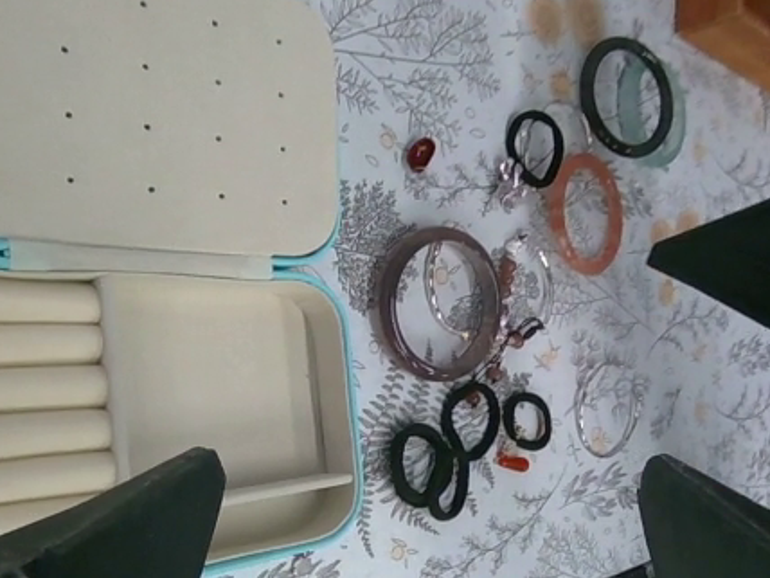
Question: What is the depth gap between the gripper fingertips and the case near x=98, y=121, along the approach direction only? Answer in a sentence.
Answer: Along where the gripper points, the separation between its tips and the case near x=98, y=121 is 13.0 cm.

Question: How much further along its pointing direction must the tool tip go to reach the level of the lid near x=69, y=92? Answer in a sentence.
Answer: Measured along the approach axis, the fingertips are short of the lid near x=69, y=92 by 13.1 cm.

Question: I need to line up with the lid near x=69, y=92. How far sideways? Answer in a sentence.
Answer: The left/right gap between the gripper fingers and the lid near x=69, y=92 measures 11.4 cm to the left.

